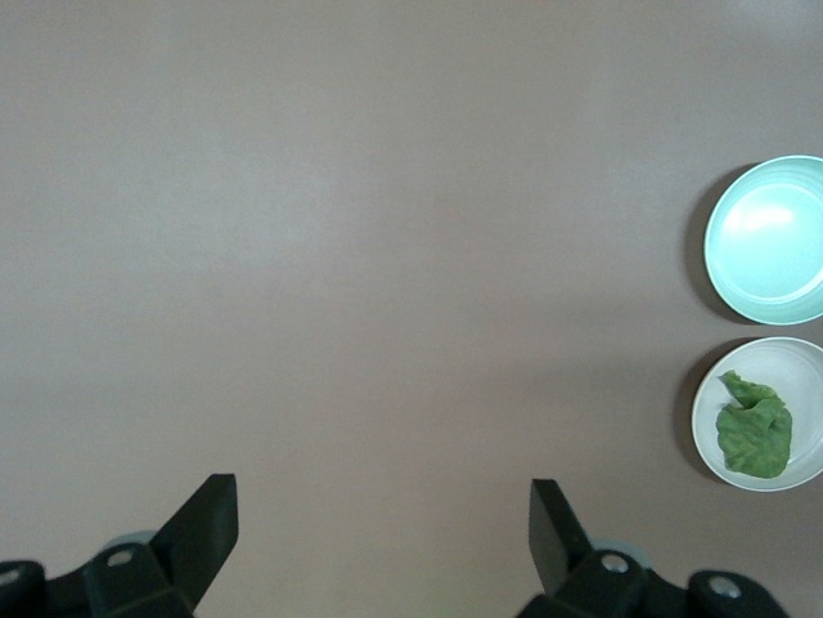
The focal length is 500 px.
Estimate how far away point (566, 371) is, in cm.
62.9
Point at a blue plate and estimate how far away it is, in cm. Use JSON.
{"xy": [764, 232], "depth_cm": 60.0}
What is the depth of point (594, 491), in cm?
64.8
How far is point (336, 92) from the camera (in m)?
0.589
